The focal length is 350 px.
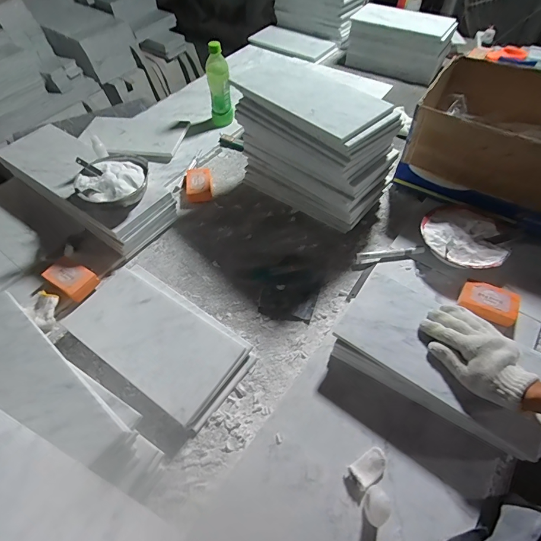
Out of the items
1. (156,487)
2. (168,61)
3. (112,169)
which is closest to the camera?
(156,487)

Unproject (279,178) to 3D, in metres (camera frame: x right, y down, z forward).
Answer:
(0.021, -0.214, 0.811)

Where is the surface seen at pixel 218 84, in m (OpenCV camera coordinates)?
(-0.145, -0.513, 0.963)

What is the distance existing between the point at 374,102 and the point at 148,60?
1.975 m

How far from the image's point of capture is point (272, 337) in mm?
633

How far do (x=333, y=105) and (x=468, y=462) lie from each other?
63.4 centimetres

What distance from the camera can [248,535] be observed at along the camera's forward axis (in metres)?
0.466

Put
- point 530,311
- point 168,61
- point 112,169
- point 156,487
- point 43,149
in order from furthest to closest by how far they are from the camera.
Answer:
point 168,61, point 43,149, point 112,169, point 530,311, point 156,487

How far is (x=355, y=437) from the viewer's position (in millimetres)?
515

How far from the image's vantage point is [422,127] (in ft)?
2.318

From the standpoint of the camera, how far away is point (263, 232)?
789 millimetres

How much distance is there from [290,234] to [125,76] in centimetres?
192.4

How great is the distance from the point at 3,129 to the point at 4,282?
4.448ft

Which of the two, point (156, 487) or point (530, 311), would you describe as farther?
point (530, 311)

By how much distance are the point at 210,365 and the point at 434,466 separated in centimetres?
37.9

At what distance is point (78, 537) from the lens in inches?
12.19

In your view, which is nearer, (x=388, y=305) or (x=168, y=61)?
(x=388, y=305)

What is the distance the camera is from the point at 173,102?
1161 mm

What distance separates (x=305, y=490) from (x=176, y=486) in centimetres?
18.6

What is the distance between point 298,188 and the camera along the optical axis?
0.786m

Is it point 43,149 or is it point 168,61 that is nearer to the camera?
point 43,149

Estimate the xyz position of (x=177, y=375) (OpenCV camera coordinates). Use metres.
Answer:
(-0.150, 0.169, 0.564)

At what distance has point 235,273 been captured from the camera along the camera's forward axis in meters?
0.726
